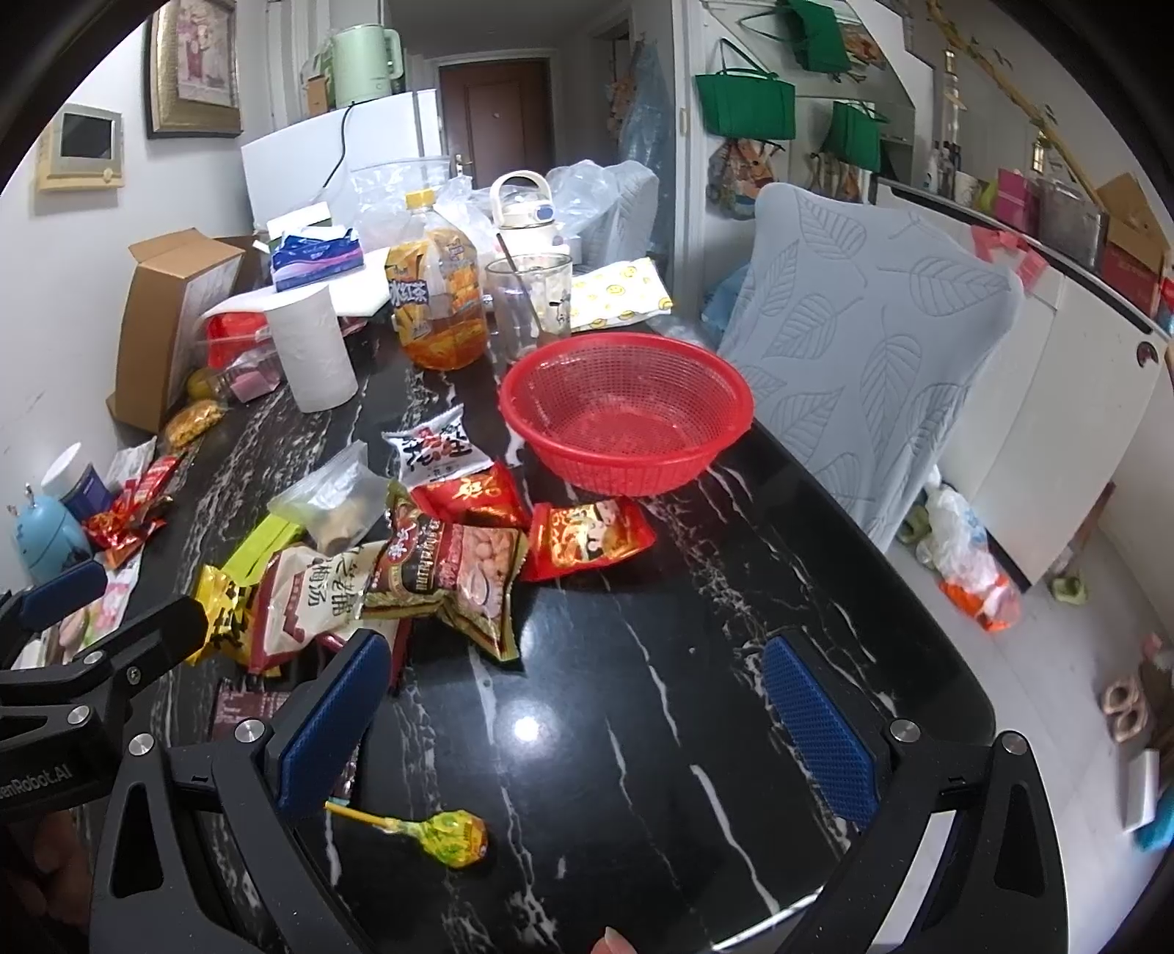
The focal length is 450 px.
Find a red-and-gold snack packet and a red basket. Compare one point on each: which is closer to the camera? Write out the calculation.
Red-and-gold snack packet: at (601, 534), depth ≈ 25.7 cm
Red basket: at (621, 412), depth ≈ 38.5 cm
Compare the depths: 25.7 < 38.5
Answer: red-and-gold snack packet
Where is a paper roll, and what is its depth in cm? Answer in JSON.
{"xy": [307, 336], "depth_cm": 37.4}
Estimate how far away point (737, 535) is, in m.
0.281
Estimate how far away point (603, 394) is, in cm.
39.1
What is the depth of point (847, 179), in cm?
158.7
